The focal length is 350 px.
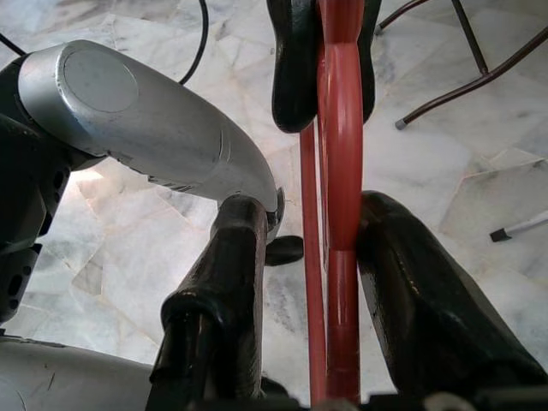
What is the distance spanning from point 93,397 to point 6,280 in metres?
0.095

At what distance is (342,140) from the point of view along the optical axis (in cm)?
6.7

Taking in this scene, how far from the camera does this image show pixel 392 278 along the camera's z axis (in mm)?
69

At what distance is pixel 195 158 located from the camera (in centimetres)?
30.6

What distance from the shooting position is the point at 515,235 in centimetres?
80.6

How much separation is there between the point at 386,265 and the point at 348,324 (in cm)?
1.9

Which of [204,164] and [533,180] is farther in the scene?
[533,180]

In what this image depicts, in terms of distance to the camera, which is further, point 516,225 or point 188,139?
point 516,225

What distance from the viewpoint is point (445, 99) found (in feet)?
2.885

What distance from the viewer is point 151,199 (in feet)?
3.238

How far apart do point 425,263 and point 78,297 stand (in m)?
1.022

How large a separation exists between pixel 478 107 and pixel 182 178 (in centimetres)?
95.3

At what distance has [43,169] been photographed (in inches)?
9.24

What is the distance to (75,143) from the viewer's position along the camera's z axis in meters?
0.257

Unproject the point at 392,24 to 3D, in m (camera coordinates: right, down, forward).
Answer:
(0.397, -0.593, 1.160)

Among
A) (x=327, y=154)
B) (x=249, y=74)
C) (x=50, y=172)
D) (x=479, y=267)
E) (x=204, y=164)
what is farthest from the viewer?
(x=249, y=74)

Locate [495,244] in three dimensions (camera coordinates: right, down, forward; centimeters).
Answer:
(51.6, 10.6, 80.1)

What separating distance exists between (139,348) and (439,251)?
89.6cm

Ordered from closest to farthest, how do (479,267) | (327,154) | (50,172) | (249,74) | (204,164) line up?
(327,154)
(50,172)
(204,164)
(479,267)
(249,74)

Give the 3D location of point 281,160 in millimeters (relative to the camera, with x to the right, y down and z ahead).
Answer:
(17, -110, 974)

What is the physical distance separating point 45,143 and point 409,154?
869mm

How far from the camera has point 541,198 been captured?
0.836 meters
